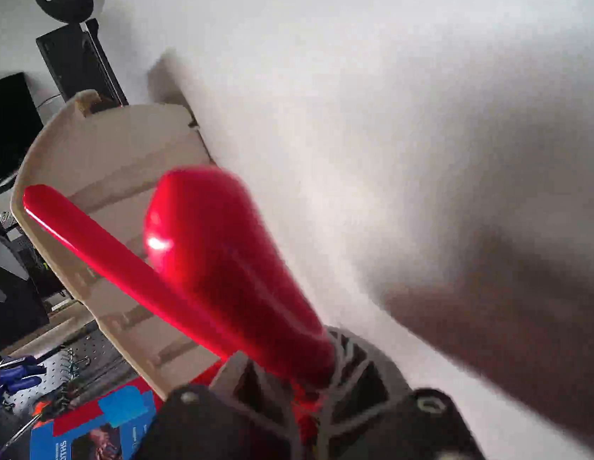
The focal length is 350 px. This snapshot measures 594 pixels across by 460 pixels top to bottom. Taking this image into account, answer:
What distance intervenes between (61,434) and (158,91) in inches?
18.20

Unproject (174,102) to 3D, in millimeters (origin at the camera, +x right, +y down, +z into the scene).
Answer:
(-102, -107, 282)

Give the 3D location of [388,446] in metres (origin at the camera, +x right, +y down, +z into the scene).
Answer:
(0.017, 0.041, 0.061)

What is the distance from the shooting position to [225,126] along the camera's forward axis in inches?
7.33

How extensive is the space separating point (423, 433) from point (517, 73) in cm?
6.6

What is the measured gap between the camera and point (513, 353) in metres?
0.075

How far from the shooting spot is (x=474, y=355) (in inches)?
3.55

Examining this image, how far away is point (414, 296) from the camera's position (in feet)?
0.342

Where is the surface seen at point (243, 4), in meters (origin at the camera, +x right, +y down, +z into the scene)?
(-0.017, -0.071, 0.103)

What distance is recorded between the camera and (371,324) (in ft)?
0.473

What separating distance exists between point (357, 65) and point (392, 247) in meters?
0.052

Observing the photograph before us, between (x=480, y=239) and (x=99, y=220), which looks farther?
(x=99, y=220)

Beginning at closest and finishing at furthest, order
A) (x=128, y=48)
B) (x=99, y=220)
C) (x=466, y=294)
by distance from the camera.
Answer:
1. (x=466, y=294)
2. (x=99, y=220)
3. (x=128, y=48)

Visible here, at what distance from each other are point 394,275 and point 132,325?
0.210 metres

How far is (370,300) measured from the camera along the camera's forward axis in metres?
0.132

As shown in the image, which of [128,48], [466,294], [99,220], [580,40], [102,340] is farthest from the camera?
[102,340]

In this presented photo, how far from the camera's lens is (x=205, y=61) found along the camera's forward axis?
0.527ft

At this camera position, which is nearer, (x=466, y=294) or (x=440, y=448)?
(x=440, y=448)

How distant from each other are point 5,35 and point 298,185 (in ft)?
8.696

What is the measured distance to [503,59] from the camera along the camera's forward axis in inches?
1.75

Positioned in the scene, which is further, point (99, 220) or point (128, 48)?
point (128, 48)

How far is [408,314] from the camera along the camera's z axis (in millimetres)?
113

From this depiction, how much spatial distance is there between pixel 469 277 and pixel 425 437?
0.037m
